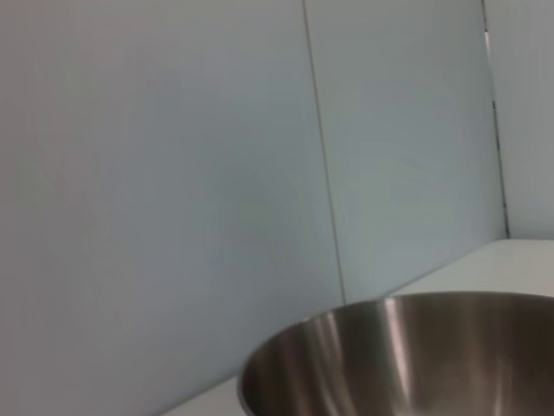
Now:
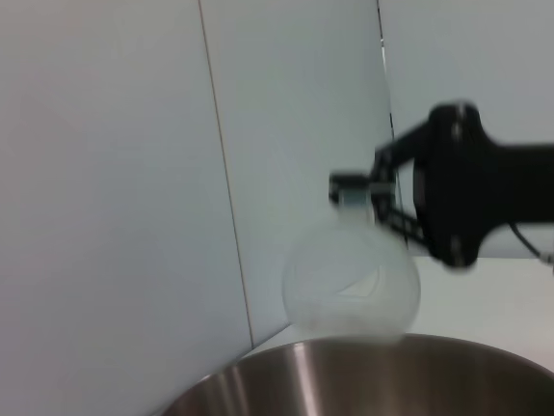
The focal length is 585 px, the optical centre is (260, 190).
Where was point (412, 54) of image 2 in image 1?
[516, 38]
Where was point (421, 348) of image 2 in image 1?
[507, 305]
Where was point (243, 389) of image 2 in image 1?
[337, 333]
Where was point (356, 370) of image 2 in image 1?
[444, 323]
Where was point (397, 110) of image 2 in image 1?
[500, 95]
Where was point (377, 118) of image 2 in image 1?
[478, 103]
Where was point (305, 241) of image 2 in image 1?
[401, 221]
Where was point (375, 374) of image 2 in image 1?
[462, 327]
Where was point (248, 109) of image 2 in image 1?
[346, 93]
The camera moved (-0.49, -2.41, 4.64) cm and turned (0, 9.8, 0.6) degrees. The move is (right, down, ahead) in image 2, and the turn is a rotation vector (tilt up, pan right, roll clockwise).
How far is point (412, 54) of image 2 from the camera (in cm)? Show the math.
In image 1: (516, 38)
Lens distortion: small
Corrected for the turn = (516, 38) rotated by (0, -9.8, -0.6) degrees = (403, 45)
Parallax in x = 403 - 412 = -9 px, too small to triangulate
Estimated depth ≈ 85.1 cm
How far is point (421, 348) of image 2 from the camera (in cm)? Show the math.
In image 1: (507, 305)
Lens distortion: small
Corrected for the turn = (507, 305) rotated by (0, -9.8, -0.6) degrees = (397, 297)
Parallax in y = 297 - 348 = -51 px
Pixels from centre = 297 - 190 = 107 px
Depth = (focal length × move down - pixels from centre × move ahead) / parallax = (585 × (-2.41) - 107 × 4.64) / (-51) = (-1409.85 - 496.48) / (-51) = -1906.33 / (-51) = 37.4 cm
